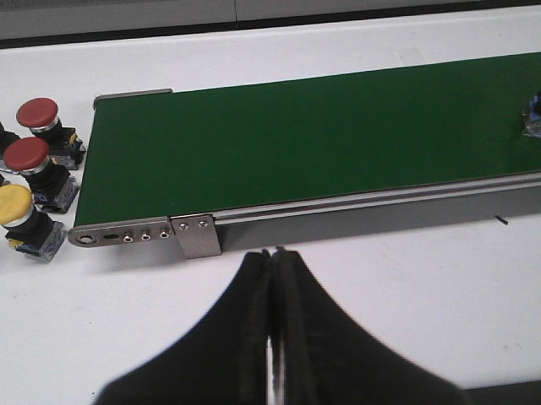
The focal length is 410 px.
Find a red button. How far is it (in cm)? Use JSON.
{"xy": [36, 113], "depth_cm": 40.2}
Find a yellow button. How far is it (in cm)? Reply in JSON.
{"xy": [15, 197], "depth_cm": 34.3}
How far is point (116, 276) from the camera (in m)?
0.38
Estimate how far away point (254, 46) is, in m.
0.58
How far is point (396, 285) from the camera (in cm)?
36.7
